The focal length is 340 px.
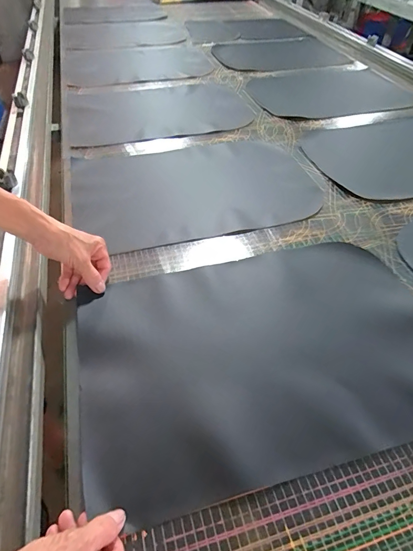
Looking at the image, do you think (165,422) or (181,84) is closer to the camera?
(165,422)

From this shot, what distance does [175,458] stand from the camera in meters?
0.384

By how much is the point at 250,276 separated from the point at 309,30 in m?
1.555

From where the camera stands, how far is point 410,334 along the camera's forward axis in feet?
1.567

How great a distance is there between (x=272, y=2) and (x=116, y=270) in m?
2.069

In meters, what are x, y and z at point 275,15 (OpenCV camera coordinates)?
(0.372, -1.398, 1.805)

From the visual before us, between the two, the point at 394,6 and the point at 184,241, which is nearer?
the point at 184,241

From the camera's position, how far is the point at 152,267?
57.3 centimetres

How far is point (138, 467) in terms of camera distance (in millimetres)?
373

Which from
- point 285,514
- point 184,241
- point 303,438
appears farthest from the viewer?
point 184,241

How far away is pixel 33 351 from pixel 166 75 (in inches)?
42.95

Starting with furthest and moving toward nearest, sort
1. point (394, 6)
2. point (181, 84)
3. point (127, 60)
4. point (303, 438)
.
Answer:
1. point (394, 6)
2. point (127, 60)
3. point (181, 84)
4. point (303, 438)

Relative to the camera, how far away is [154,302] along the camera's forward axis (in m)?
0.524

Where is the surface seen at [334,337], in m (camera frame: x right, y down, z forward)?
(0.184, 0.089, 0.480)

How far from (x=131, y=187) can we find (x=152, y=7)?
5.468ft

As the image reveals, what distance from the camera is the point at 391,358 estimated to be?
0.455m

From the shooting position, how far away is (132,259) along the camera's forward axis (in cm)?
58.6

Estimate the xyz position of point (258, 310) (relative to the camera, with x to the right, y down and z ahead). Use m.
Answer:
(0.082, 0.054, 0.523)

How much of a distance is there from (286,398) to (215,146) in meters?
0.639

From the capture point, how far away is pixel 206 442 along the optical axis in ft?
1.304

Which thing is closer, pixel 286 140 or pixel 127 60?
pixel 286 140

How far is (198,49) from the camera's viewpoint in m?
1.341

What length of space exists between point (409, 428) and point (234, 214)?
444 millimetres
